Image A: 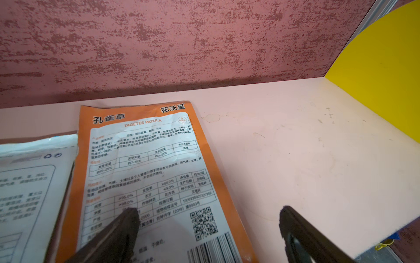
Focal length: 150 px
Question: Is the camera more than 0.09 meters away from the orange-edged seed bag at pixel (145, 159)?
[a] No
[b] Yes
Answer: b

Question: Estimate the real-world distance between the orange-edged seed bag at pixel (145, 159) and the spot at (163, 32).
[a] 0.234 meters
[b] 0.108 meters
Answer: a

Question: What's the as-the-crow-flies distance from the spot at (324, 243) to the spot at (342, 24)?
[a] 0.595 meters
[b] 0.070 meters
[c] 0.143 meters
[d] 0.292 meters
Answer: a

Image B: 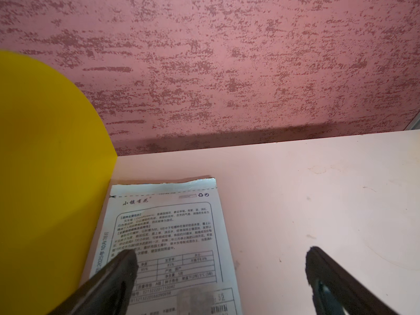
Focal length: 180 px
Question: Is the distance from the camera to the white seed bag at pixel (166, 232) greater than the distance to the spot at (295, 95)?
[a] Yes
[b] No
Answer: b

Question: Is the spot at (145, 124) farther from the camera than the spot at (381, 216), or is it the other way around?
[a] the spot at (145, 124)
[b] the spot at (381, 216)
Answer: a

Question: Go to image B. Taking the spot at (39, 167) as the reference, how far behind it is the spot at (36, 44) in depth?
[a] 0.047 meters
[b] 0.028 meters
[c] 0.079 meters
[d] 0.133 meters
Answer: d

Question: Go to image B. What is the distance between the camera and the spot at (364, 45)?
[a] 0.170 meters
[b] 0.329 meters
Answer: b

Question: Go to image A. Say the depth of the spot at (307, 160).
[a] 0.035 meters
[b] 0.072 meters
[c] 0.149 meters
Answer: c

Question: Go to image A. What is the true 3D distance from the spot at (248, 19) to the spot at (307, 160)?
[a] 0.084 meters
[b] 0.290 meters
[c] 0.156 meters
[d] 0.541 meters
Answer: b

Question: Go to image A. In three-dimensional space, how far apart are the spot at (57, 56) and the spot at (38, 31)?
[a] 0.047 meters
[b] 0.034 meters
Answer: b

